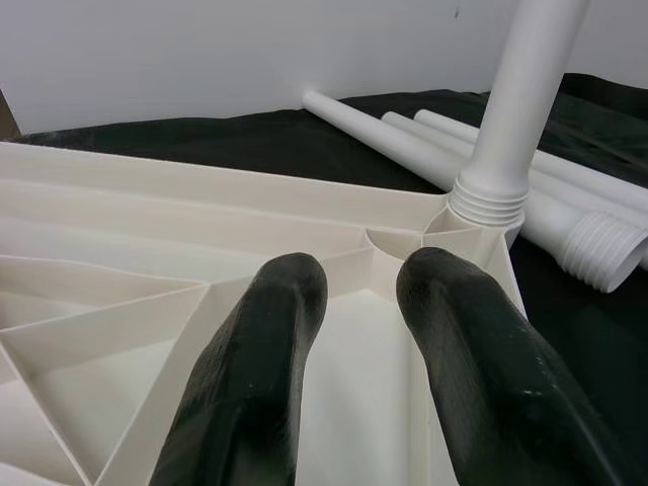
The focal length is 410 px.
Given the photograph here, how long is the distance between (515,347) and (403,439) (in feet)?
0.465

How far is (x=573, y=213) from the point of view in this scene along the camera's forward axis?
293 millimetres

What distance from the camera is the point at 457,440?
0.230 feet

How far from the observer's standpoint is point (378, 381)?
0.213 meters

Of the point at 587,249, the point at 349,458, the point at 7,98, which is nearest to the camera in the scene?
the point at 349,458

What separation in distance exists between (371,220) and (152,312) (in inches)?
5.91

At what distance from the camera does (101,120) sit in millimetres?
438

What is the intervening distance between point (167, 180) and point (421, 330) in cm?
23.9

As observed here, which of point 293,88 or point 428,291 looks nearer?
point 428,291

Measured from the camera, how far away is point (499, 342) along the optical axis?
0.062 metres

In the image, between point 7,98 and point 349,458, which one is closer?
point 349,458

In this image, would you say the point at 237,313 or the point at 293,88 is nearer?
the point at 237,313

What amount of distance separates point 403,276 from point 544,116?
0.210 m

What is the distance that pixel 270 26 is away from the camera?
451 mm

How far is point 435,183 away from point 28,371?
31.7 cm

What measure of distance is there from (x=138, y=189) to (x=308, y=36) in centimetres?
29.6

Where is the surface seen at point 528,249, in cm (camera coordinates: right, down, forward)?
(15.7, 0.5, 32.2)

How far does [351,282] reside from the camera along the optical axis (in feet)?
0.852

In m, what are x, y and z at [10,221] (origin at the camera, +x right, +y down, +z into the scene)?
(-0.232, -0.017, 0.298)

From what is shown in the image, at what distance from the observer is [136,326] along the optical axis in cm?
20.4

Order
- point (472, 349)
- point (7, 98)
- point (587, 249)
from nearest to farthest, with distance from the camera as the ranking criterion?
point (472, 349)
point (587, 249)
point (7, 98)

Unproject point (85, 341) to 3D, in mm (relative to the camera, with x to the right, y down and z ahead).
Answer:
(-118, 48, 199)

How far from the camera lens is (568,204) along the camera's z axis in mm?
309
